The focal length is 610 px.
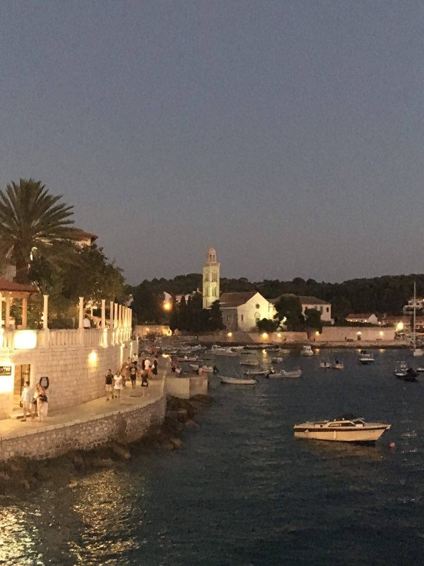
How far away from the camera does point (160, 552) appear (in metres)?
17.4

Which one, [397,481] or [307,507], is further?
[397,481]

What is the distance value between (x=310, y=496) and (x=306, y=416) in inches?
791

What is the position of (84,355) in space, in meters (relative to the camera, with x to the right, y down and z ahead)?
(-5.86, 3.32, 28.17)

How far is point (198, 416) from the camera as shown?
1556 inches

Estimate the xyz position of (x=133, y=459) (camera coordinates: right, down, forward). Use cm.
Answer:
(-326, 731, 2541)

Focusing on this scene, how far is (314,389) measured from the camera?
61.3m

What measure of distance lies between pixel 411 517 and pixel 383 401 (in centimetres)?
3355

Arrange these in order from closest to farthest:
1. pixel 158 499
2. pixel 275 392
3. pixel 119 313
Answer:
pixel 158 499 < pixel 119 313 < pixel 275 392

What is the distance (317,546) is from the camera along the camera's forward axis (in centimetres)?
1847

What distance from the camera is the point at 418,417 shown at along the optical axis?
4419 centimetres

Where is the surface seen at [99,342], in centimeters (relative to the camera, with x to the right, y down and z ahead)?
(-560, 295, 3056)

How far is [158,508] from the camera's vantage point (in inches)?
816

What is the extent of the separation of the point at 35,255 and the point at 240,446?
17.6 m

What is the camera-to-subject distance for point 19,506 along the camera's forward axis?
63.2 ft

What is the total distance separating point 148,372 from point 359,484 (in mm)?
14627

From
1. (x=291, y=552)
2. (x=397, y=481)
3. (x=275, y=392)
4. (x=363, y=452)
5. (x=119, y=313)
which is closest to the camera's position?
(x=291, y=552)

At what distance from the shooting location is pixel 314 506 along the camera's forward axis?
2217cm

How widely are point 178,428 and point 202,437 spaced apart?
137 centimetres

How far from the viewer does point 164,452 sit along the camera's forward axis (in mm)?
27469

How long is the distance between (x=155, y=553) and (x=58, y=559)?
267 centimetres

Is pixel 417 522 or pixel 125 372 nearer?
pixel 417 522

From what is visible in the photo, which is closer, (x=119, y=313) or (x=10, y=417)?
(x=10, y=417)
